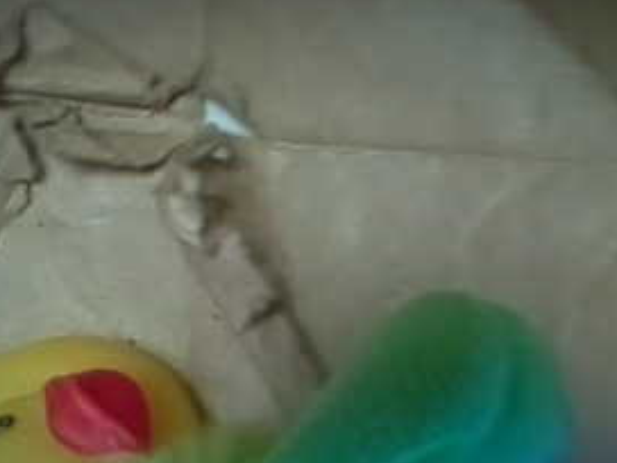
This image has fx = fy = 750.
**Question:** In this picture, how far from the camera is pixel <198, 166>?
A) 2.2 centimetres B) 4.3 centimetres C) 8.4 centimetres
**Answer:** C

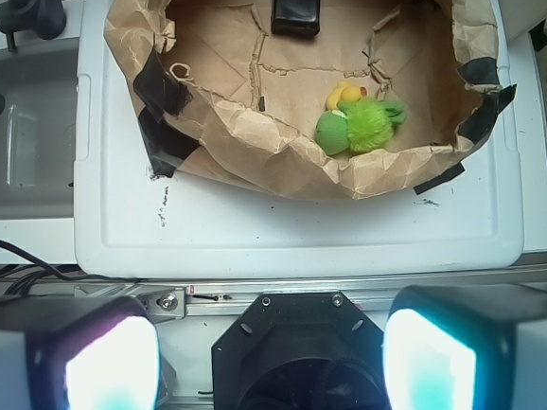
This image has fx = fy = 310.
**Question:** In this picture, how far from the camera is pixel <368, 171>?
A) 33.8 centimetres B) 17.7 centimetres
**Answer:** B

